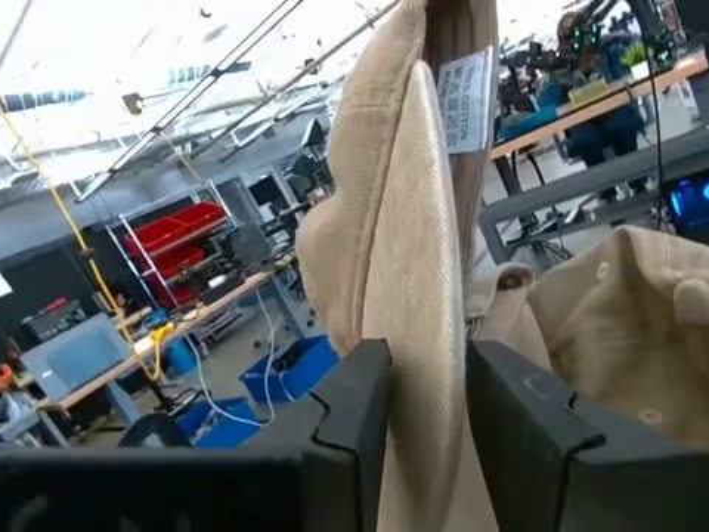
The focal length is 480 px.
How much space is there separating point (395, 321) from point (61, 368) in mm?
2576

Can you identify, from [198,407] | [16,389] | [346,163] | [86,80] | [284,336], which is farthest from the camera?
[86,80]

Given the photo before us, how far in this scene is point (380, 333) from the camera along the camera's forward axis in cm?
10.9

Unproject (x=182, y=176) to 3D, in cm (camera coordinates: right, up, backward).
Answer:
(-170.1, 88.6, -482.5)

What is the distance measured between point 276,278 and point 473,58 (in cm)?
339.6

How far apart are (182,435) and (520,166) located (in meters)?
3.107

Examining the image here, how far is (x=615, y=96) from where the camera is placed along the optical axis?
2.489 metres

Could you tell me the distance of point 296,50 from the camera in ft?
16.040

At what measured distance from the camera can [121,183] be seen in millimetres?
4618

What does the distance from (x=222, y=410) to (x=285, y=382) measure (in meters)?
0.419

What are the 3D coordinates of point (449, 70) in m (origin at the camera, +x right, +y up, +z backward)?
(0.025, 0.051, -0.123)

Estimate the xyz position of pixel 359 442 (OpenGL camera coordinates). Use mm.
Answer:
(1, -23, -61)

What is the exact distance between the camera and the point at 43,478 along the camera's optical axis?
36mm

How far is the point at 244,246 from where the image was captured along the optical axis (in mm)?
3867

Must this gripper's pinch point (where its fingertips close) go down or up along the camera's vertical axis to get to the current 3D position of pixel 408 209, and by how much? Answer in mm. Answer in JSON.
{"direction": "up", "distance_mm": 32}

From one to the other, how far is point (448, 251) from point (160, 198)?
16.584 ft

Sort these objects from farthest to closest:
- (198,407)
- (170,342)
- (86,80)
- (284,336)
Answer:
(86,80) → (284,336) → (198,407) → (170,342)

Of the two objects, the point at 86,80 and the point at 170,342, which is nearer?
the point at 170,342

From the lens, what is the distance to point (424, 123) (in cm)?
10.3

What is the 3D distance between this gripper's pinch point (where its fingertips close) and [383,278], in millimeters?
19

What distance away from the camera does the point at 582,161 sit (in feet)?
11.002

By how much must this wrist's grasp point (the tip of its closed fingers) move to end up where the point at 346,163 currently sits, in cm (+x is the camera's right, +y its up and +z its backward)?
(-1.8, 4.6, -1.7)

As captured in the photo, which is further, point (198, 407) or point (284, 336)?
point (284, 336)

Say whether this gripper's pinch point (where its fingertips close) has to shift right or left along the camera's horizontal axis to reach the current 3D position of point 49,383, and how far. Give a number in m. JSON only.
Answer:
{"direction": "left", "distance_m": 1.392}

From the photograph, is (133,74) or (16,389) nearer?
(16,389)

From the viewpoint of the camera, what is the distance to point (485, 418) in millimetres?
88

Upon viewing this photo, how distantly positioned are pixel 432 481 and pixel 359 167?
0.241ft
